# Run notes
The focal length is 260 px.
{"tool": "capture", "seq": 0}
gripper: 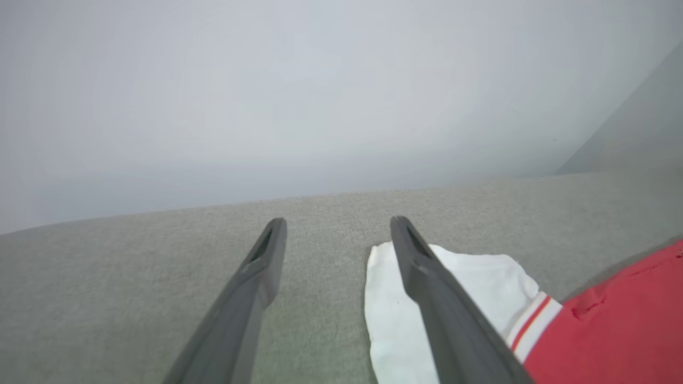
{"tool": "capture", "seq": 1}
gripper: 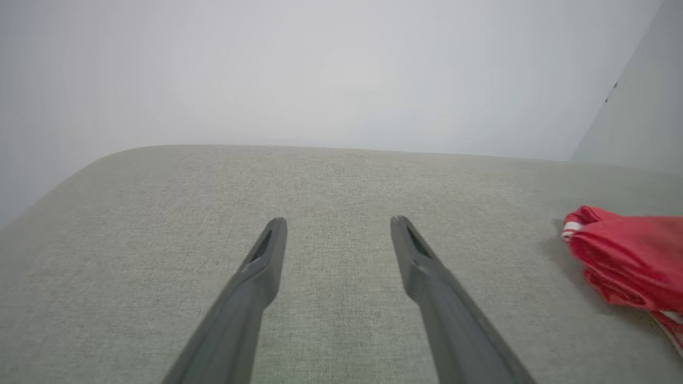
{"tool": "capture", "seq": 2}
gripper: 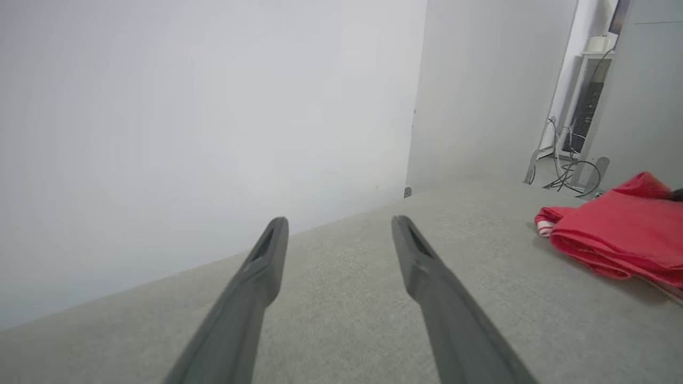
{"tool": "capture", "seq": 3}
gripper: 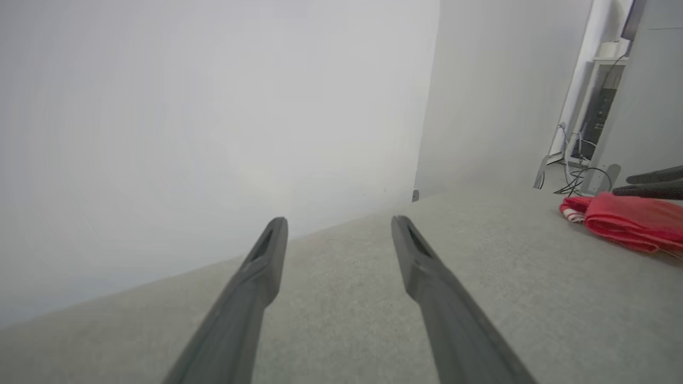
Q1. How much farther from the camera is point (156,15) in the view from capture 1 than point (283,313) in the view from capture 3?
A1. 0.213 meters

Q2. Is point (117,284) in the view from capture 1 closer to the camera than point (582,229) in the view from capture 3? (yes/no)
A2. yes

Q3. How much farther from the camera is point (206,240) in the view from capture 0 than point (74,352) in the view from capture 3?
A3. 0.089 meters

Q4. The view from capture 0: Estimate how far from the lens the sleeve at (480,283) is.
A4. 0.246 meters

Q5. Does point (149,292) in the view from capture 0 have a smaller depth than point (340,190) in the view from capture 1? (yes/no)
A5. yes

